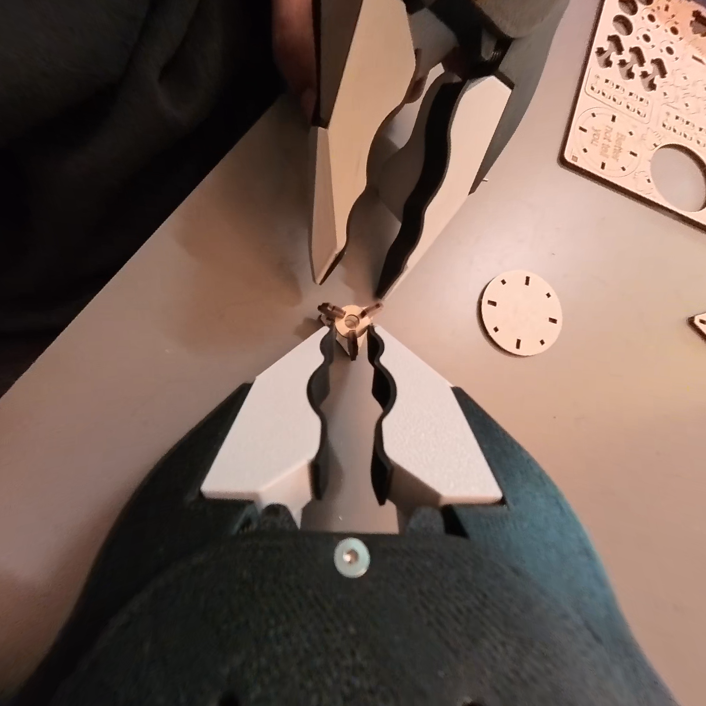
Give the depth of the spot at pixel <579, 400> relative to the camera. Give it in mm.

181

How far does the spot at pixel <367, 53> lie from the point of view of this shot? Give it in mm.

98

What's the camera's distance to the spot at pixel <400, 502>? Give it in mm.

74

